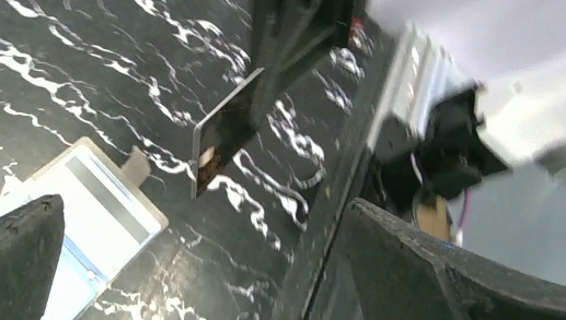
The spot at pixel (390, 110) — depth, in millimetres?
It's about 637 millimetres away.
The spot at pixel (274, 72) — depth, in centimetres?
27.8 centimetres.
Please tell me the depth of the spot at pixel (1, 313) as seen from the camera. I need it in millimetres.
It's about 96 millimetres away.
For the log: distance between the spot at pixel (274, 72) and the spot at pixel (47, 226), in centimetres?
17.8 centimetres
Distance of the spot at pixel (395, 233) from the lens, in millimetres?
114 millimetres, roughly.
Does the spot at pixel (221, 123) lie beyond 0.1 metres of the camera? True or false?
true
